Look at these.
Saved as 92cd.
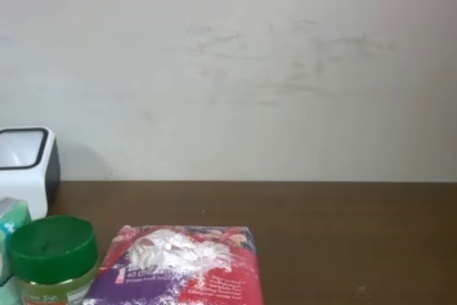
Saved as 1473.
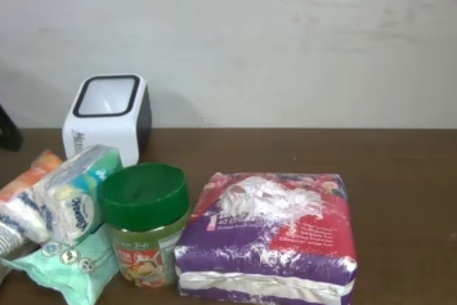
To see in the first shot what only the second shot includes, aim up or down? Down
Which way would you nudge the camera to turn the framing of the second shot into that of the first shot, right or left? Right
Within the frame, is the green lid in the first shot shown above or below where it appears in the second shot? Below
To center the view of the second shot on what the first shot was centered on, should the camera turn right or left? Right
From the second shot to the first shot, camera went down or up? Up
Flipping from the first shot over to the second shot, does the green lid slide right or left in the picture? Right
